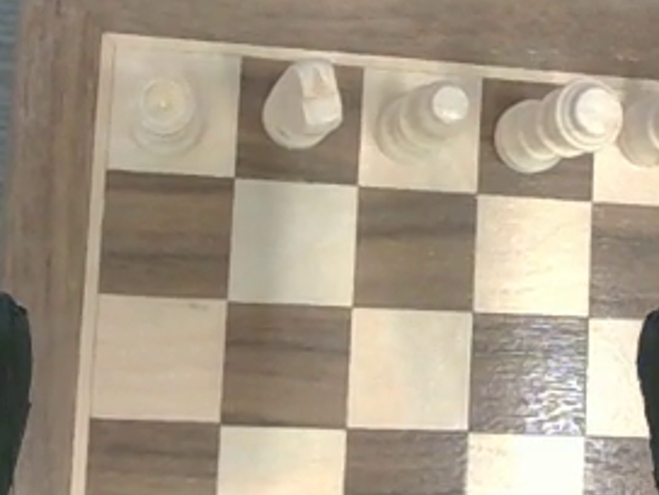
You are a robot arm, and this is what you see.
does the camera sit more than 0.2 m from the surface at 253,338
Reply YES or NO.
YES
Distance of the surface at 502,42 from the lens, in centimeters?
26.6 cm
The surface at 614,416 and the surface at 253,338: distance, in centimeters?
9.4 cm
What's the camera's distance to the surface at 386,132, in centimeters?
25.7 cm
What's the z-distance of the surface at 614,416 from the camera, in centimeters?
26.7 cm
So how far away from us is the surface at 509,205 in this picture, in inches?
10.4 in
